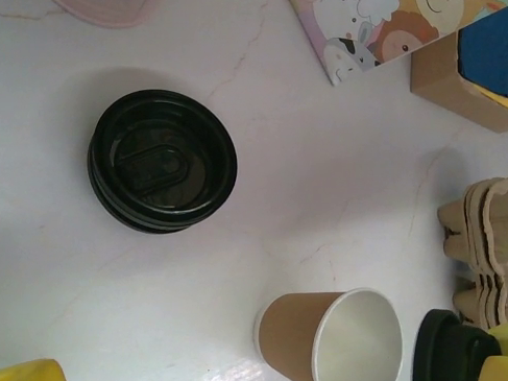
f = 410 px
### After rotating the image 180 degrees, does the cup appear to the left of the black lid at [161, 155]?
yes

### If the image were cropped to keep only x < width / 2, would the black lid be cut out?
no

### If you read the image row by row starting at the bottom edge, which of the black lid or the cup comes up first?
the cup

